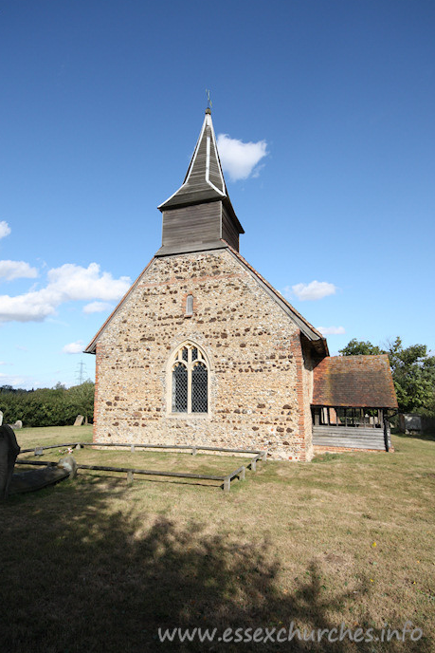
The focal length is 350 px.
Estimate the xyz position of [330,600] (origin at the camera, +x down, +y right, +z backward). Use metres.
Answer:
(3.44, 1.42, -4.48)

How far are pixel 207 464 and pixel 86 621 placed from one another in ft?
28.7

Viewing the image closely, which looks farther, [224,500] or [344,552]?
[224,500]

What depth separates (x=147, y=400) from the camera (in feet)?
51.7

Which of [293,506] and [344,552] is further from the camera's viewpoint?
[293,506]

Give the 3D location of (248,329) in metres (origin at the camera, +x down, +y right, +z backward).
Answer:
(0.13, 1.27, -14.47)

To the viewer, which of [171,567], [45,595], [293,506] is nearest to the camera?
[45,595]

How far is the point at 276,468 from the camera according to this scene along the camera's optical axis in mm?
12022

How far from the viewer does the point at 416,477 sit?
36.8 feet

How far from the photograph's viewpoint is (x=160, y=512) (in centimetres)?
753

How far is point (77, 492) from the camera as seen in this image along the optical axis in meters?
8.82

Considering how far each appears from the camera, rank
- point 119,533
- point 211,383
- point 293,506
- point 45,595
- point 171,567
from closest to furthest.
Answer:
point 45,595, point 171,567, point 119,533, point 293,506, point 211,383

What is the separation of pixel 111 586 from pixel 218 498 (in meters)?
4.15

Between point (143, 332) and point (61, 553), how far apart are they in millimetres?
11450

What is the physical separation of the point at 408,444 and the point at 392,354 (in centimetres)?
1731

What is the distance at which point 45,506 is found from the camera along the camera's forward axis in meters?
7.66

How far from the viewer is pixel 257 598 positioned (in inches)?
177

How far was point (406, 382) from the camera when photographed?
103ft

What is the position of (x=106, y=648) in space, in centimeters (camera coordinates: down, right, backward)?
(319, -110, -353)

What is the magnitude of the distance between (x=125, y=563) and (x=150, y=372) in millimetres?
10884

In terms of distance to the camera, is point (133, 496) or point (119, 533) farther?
point (133, 496)

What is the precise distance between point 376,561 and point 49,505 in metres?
6.51

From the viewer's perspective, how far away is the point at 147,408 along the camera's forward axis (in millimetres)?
15706
